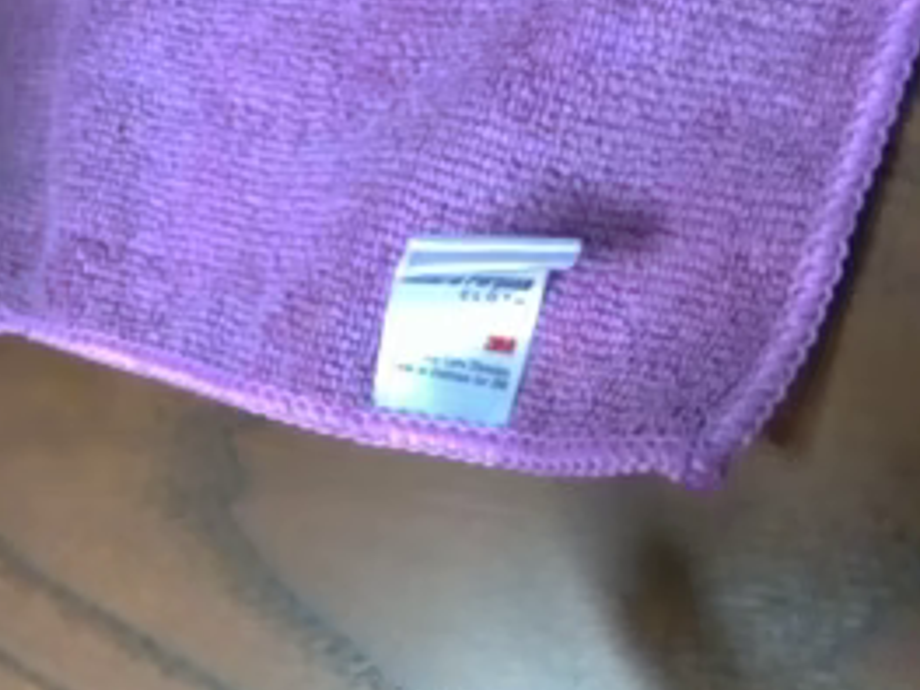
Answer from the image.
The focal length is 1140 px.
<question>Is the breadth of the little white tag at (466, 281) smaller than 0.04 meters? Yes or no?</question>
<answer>Yes</answer>
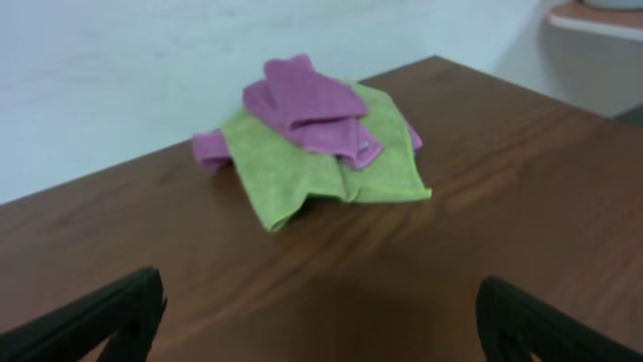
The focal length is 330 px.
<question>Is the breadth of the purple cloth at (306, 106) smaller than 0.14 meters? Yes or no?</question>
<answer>Yes</answer>
